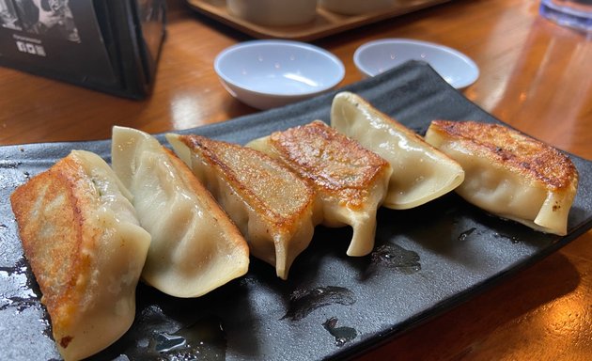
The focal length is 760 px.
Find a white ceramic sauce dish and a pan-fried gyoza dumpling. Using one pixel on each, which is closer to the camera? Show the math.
White ceramic sauce dish: at (276, 71), depth ≈ 51.4 cm
Pan-fried gyoza dumpling: at (178, 219), depth ≈ 31.2 cm
Comparison: 31.2 < 51.4
Answer: pan-fried gyoza dumpling
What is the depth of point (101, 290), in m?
0.284
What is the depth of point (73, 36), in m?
0.434
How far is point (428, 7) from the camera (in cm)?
70.4
